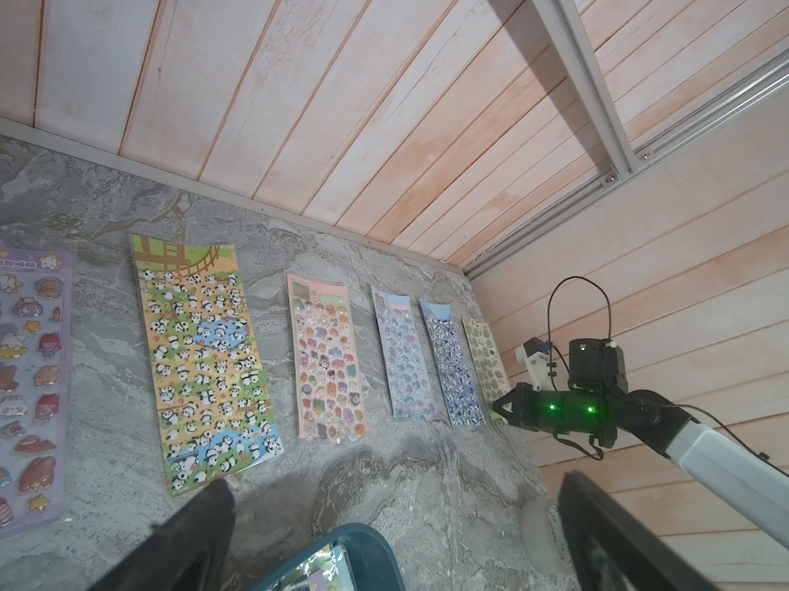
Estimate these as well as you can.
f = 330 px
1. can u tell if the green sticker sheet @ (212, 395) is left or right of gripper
left
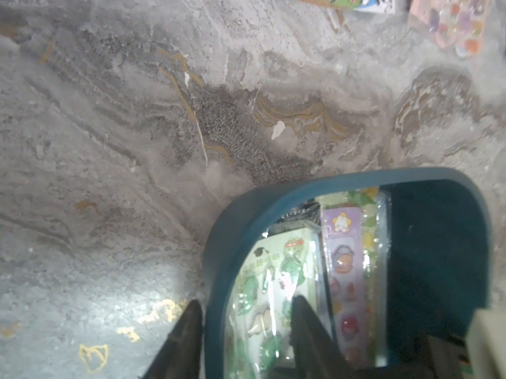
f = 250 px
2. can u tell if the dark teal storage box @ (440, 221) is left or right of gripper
right
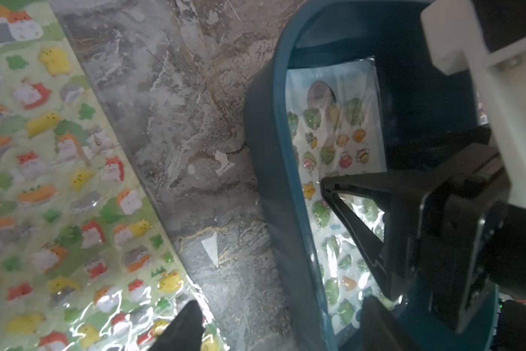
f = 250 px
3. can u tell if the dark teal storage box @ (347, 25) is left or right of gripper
right
